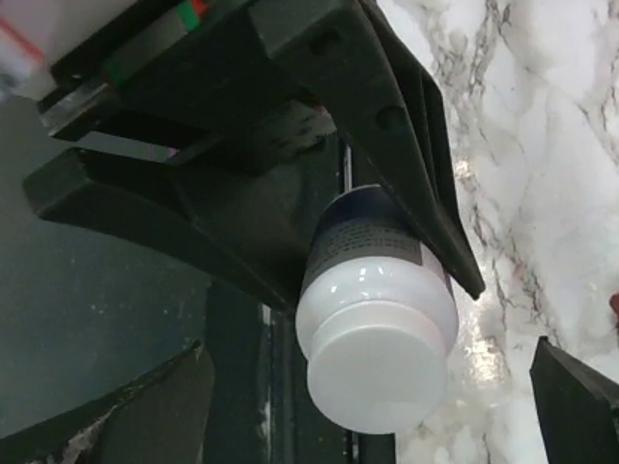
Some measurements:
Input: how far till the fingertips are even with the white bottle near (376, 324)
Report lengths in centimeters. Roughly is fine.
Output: I'd say 1cm.
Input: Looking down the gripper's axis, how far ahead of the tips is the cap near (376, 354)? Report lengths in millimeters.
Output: Approx. 5mm.
